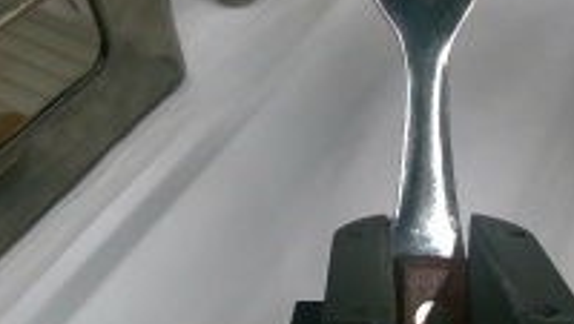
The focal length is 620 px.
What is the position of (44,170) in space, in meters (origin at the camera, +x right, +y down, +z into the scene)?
(-0.071, 0.003, 0.195)

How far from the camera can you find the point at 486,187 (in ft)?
0.656

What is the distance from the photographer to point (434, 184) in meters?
0.098

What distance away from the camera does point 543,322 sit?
0.066 metres

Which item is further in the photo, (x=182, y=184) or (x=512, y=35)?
(x=512, y=35)

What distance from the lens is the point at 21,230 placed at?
196 millimetres

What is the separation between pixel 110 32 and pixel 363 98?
0.288 ft

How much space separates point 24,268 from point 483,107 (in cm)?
16.1

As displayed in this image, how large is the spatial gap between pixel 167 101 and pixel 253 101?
0.031 meters

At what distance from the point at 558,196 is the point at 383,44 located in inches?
3.72

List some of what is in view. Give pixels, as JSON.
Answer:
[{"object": "metal fork", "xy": [420, 127]}]

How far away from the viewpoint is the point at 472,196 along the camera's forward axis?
0.198 m

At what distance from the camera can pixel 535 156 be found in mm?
208

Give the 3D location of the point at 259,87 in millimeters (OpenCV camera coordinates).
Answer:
(-9, -27, 238)

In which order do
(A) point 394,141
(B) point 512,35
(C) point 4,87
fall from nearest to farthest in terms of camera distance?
(C) point 4,87 → (A) point 394,141 → (B) point 512,35

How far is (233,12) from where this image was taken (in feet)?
0.880

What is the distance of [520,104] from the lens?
225 mm

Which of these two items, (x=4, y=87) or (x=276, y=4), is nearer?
(x=4, y=87)
